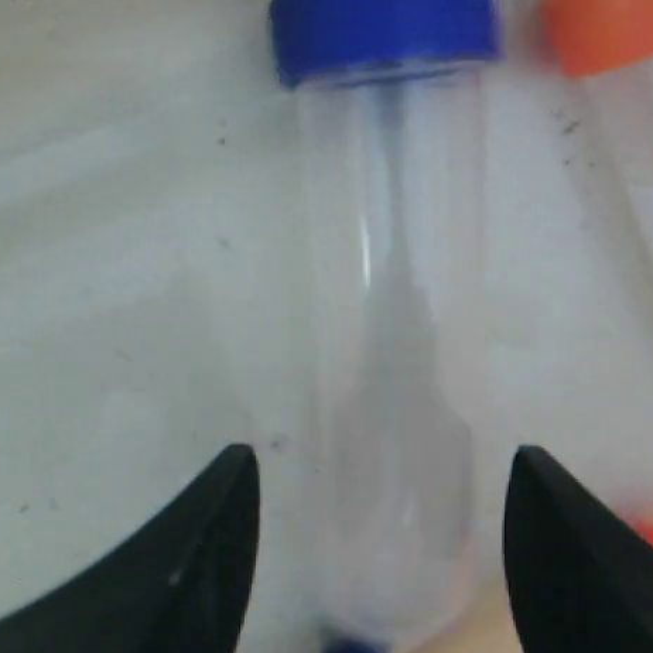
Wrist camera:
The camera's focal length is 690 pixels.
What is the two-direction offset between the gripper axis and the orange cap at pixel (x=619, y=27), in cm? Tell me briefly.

Move 3.6 centimeters right and 7.5 centimeters up.

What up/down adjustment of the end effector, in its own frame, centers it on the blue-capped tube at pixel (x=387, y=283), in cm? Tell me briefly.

The gripper should go 3.2 centimeters up.

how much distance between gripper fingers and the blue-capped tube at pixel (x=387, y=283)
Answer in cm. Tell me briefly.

The gap is 3.7 centimeters.

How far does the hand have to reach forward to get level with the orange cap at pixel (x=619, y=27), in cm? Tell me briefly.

1.5 centimeters ahead.

